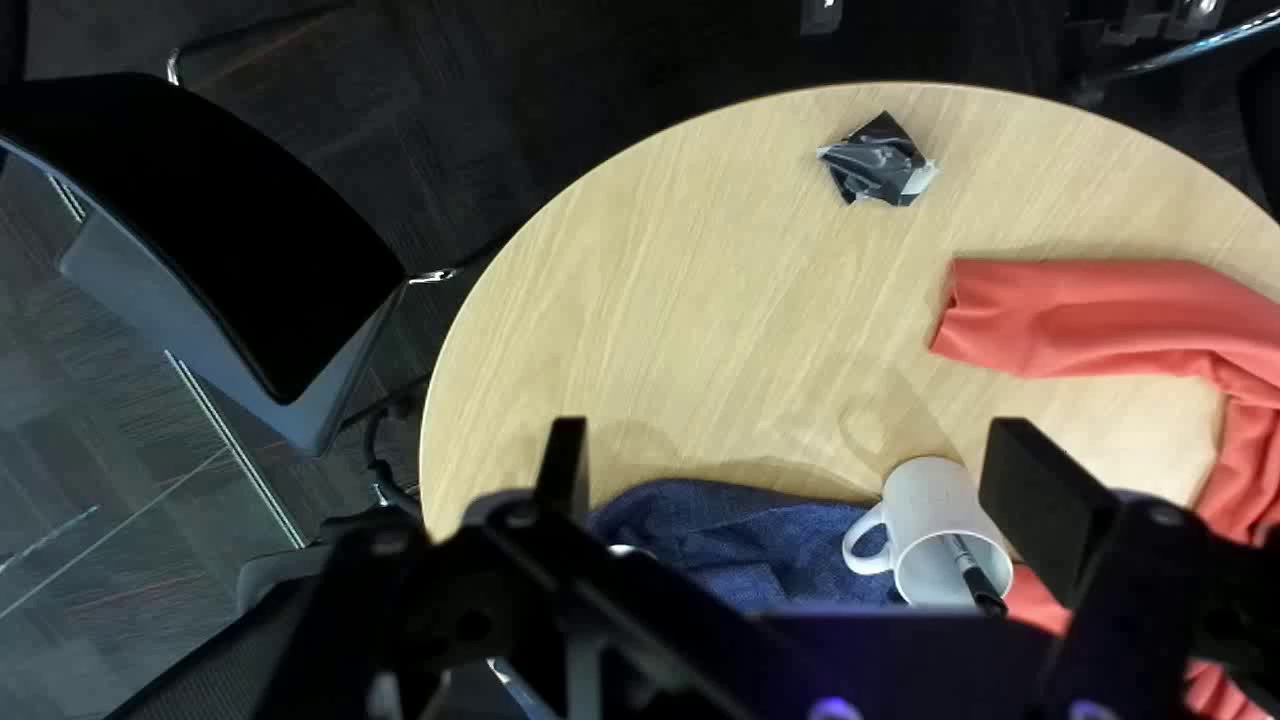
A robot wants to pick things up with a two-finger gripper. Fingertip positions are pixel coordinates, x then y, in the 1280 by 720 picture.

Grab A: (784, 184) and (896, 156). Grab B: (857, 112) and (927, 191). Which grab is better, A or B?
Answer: B

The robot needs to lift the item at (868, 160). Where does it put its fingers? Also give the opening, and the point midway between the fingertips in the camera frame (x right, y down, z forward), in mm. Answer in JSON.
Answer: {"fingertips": [[826, 197], [923, 131]], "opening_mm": 84, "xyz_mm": [177, -153, 572]}

